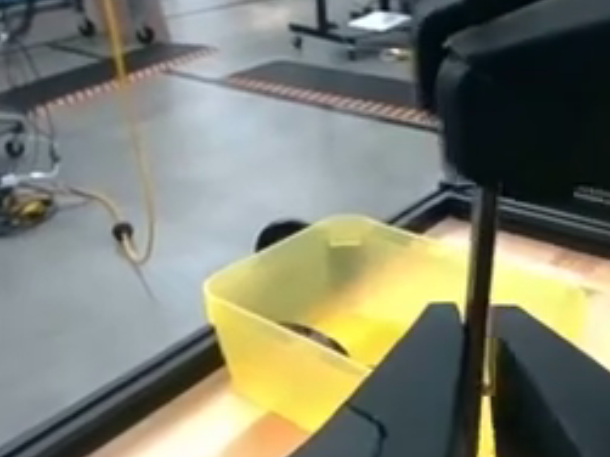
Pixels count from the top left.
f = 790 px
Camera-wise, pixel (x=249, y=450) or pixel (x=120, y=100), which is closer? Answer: pixel (x=249, y=450)
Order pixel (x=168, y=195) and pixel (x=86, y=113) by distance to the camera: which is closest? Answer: pixel (x=168, y=195)
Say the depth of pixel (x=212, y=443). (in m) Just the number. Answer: 0.43
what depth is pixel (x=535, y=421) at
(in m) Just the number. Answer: 0.08
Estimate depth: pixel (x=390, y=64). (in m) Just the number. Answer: 4.34
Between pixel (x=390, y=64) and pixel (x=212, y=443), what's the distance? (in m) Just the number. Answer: 4.08
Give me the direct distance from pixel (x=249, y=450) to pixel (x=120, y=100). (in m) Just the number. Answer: 3.80
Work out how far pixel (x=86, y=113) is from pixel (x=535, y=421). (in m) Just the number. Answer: 4.01
